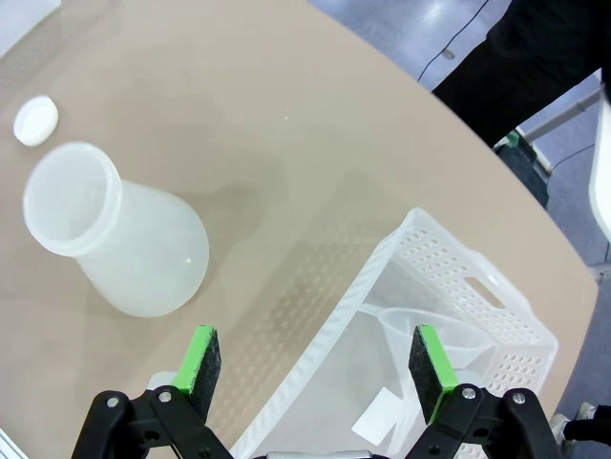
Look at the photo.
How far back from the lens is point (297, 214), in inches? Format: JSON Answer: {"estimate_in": 12.3}
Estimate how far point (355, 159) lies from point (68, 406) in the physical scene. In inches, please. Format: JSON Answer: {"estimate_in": 14.4}
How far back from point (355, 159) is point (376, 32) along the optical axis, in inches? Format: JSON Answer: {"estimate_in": 44.2}
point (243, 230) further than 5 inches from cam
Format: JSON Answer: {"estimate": true}
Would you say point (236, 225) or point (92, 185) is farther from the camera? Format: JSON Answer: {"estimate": "point (236, 225)"}
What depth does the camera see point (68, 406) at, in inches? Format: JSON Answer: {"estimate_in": 9.2}
